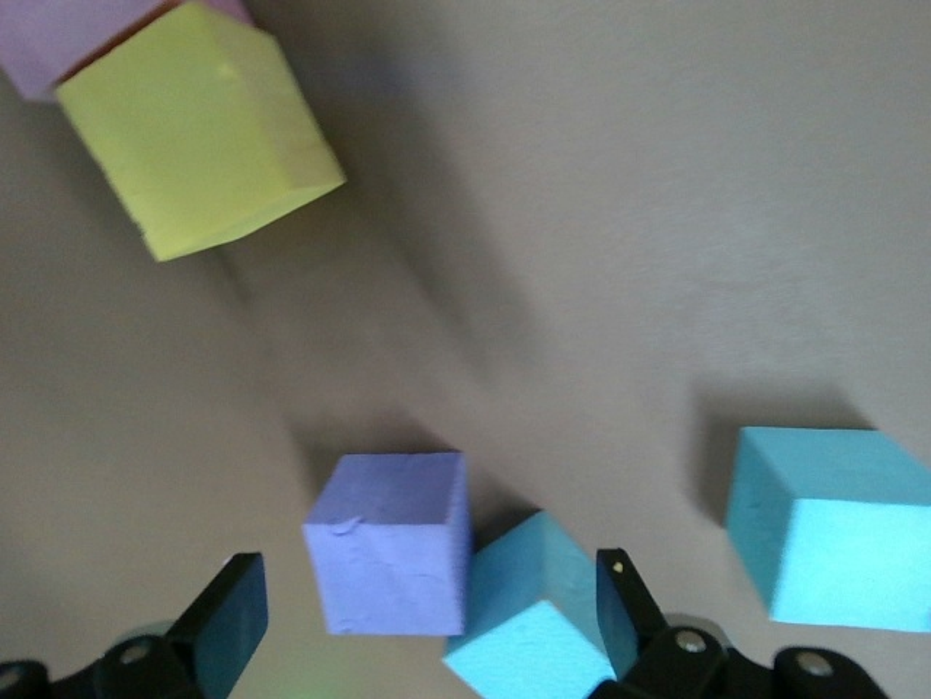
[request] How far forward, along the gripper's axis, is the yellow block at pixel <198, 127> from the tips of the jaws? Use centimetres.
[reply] Approximately 3.2 cm.
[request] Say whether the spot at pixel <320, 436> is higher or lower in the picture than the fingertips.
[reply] The spot at pixel <320, 436> is higher in the picture.
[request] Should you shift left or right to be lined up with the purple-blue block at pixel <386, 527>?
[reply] Left, that's it.
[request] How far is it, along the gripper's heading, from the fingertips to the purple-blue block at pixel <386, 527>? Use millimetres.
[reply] Approx. 60 mm.
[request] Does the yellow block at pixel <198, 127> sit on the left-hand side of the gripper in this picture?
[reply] Yes
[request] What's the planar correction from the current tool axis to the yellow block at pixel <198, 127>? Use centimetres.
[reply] It's 7.6 cm left and 12.9 cm up in the gripper's frame.
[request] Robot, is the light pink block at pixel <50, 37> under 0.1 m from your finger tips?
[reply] No
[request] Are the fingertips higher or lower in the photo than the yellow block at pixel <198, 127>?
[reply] In the photo, the fingertips appear lower than the yellow block at pixel <198, 127>.
